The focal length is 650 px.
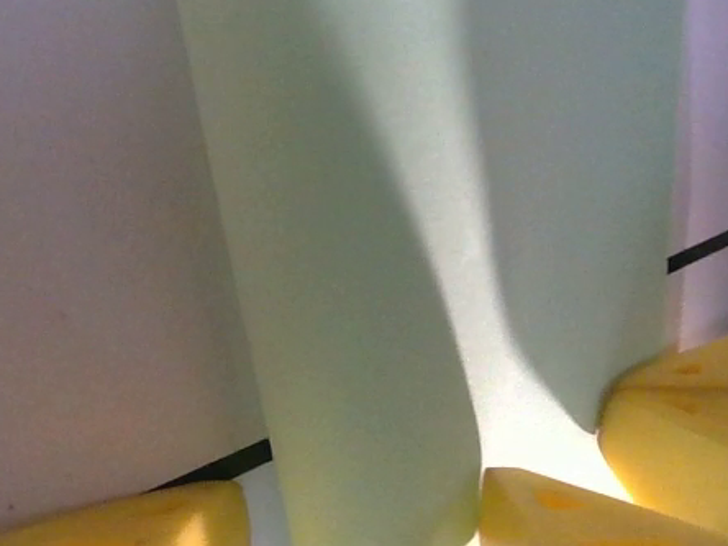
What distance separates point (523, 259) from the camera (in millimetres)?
108

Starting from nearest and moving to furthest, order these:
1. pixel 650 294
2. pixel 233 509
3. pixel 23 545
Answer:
pixel 23 545, pixel 233 509, pixel 650 294

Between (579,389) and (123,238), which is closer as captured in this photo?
(123,238)

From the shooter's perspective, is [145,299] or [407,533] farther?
[407,533]

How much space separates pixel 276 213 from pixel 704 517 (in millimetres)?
90

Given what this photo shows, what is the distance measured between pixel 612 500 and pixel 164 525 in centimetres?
5.3

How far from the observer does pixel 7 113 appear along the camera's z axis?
0.204 ft

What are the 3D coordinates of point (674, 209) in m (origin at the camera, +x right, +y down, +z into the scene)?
(0.060, -0.012, 0.128)

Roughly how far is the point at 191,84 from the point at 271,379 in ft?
0.131

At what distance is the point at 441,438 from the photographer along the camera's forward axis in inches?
4.30

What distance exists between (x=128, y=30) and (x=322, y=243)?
35 mm

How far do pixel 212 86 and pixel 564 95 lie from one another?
0.058 meters

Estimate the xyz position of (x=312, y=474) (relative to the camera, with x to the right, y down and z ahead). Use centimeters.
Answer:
(-0.8, 3.0, 9.7)

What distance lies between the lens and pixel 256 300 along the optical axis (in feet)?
0.274

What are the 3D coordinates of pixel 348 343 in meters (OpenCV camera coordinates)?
(-0.002, 0.010, 0.094)

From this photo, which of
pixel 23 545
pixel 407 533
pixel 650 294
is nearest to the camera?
pixel 23 545

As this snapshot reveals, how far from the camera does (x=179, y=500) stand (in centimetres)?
7.8

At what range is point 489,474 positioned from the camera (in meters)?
0.091

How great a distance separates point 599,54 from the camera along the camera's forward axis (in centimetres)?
10.4

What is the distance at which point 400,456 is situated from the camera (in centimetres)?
10.5

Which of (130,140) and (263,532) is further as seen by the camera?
(263,532)

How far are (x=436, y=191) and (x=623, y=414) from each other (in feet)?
0.212

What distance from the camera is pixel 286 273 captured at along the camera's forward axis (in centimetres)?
8.5
